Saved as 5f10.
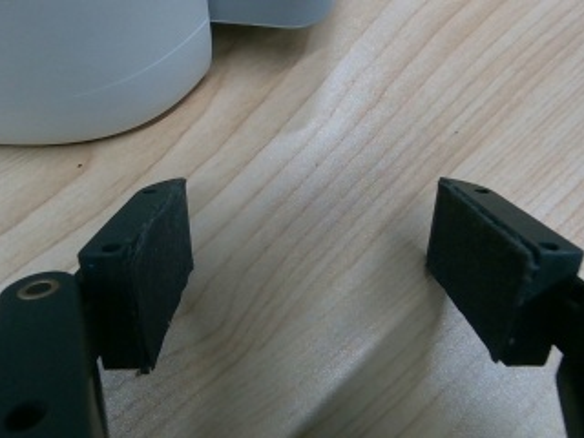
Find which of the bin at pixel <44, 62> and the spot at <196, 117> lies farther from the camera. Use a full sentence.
Checking the bin at pixel <44, 62> against the spot at <196, 117>, the farther from the camera turns out to be the spot at <196, 117>.

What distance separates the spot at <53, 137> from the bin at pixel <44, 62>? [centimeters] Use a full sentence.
The direct distance between the spot at <53, 137> and the bin at pixel <44, 62> works out to 2.7 cm.

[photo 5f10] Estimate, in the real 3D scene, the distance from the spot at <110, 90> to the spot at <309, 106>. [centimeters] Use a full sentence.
The spot at <110, 90> and the spot at <309, 106> sit about 6.0 cm from each other.

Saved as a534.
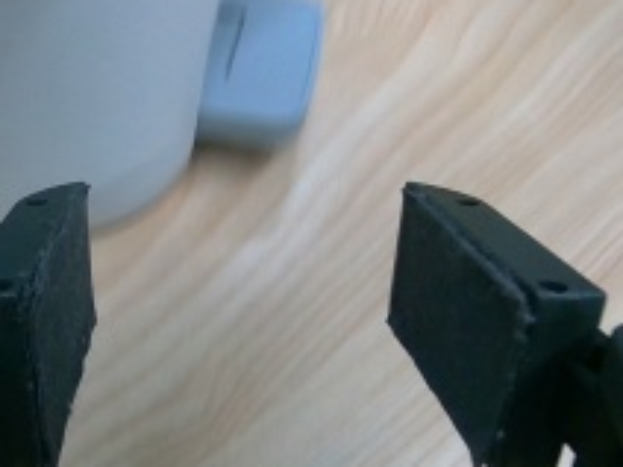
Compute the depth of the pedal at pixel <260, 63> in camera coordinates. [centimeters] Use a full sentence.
The distance from the camera to the pedal at pixel <260, 63> is 21.4 cm.

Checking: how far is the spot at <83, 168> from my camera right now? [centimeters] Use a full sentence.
The camera depth at the spot at <83, 168> is 16.8 cm.

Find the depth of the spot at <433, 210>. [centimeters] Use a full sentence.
The range from the camera to the spot at <433, 210> is 10.3 cm.

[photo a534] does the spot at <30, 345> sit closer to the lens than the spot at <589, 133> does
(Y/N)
Y

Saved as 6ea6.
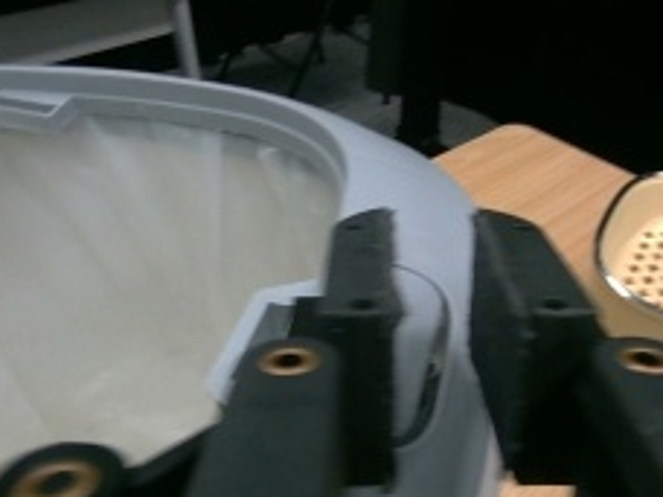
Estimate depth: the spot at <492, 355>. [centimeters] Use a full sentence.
The estimated depth of the spot at <492, 355> from the camera is 8.8 cm.

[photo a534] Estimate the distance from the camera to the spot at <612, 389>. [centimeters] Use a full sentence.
Measured from the camera, the spot at <612, 389> is 7.5 cm away.

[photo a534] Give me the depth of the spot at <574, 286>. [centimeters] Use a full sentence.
The spot at <574, 286> has a depth from the camera of 8.3 cm.

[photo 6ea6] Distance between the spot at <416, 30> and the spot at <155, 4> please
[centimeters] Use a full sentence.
From the spot at <416, 30> to the spot at <155, 4> it is 92.9 cm.

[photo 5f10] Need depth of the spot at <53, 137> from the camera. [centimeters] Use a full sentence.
Along the camera's viewing axis, the spot at <53, 137> is 11.3 cm out.

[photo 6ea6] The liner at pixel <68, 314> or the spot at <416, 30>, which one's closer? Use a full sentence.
Of the spot at <416, 30> and the liner at pixel <68, 314>, the lower depth value goes to the liner at pixel <68, 314>.

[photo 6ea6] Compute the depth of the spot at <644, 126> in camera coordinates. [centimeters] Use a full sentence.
The range from the camera to the spot at <644, 126> is 117.2 cm.

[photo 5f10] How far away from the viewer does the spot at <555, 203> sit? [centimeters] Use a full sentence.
Seen from the camera, the spot at <555, 203> lies at a depth of 11.7 cm.

